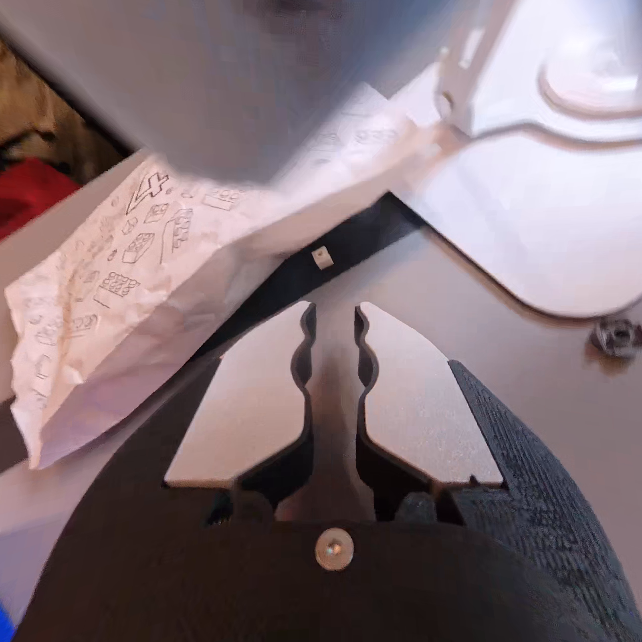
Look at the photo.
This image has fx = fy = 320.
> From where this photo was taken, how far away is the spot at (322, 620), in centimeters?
4.2 centimeters
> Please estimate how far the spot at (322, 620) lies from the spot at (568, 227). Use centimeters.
16.6 centimeters
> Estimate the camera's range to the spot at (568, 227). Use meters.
0.137 meters
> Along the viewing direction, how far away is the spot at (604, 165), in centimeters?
14.2 centimeters
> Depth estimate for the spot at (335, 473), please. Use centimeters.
13.6 centimeters
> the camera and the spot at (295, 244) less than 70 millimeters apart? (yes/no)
no
